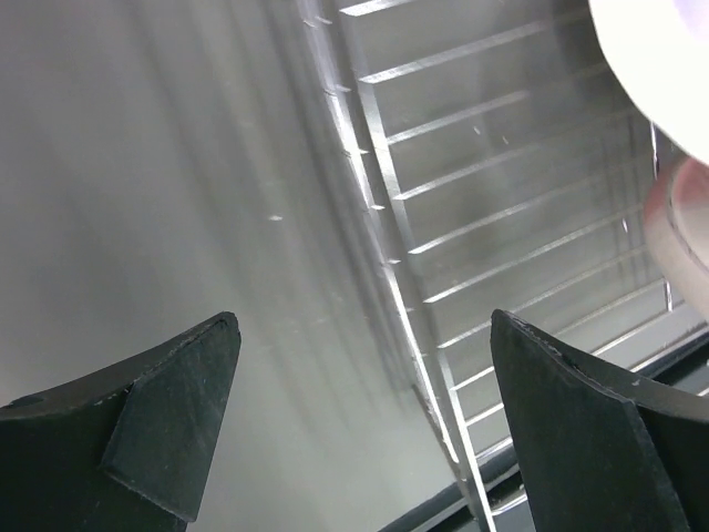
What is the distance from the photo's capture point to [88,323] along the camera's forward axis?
0.21 meters

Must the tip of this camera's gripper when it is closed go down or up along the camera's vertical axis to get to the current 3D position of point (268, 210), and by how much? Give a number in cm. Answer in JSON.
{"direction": "up", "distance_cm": 4.9}

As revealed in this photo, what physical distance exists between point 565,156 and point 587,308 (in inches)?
4.47

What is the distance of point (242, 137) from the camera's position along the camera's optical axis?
0.711 feet

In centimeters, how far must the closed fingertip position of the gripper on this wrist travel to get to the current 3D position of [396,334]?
12.4

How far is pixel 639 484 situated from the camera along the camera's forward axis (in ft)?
0.22

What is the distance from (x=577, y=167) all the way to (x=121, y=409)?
0.29m

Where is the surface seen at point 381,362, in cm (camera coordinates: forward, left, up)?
(27.0, -1.3, -6.0)

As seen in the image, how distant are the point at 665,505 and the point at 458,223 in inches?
8.37

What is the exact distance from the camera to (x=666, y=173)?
25.6 centimetres

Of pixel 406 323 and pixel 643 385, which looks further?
pixel 406 323

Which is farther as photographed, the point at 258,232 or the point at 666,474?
the point at 258,232

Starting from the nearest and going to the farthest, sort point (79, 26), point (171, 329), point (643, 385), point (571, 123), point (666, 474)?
point (666, 474) → point (643, 385) → point (79, 26) → point (171, 329) → point (571, 123)

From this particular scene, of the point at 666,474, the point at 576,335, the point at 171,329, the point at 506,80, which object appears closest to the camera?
the point at 666,474

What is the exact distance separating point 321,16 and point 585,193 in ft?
0.67

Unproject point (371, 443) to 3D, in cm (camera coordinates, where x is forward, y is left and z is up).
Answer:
(28.1, -0.7, -11.5)

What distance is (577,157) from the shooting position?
0.28m

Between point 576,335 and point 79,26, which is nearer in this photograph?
point 79,26

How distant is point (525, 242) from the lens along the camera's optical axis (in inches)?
11.24

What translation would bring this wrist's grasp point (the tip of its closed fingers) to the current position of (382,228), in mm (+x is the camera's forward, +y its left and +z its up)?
(102, -12, 41)

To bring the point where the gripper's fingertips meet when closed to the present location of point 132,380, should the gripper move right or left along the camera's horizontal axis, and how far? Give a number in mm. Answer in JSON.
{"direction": "left", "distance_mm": 47}

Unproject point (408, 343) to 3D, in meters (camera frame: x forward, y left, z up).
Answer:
(0.273, -0.030, -0.048)

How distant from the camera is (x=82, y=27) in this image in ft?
0.61

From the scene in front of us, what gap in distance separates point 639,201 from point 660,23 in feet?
0.45

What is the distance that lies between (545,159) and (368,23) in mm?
139

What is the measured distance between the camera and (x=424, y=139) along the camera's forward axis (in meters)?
0.25

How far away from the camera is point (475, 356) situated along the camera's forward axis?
0.961 feet
